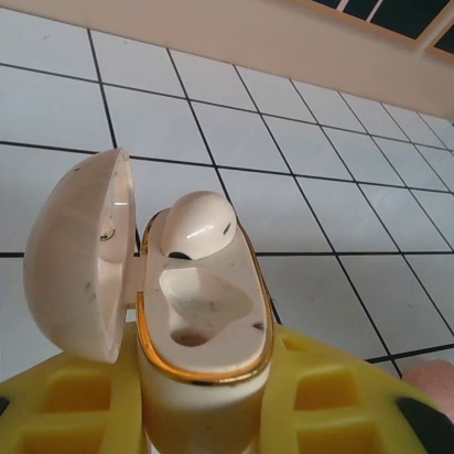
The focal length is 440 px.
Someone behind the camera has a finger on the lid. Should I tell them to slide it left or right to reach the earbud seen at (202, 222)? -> right
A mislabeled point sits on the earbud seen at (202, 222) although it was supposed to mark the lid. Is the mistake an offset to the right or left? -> right
